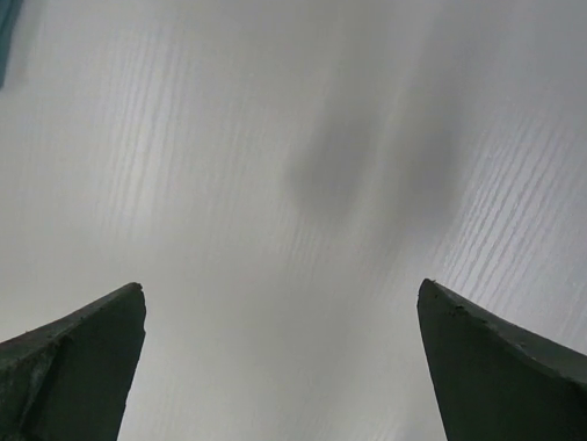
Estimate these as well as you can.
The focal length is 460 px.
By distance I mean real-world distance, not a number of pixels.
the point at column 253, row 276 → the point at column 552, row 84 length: 6.7 in.
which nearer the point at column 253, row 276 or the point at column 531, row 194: The point at column 531, row 194.
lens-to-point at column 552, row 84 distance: 7.5 in.
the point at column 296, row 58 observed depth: 8.5 in.
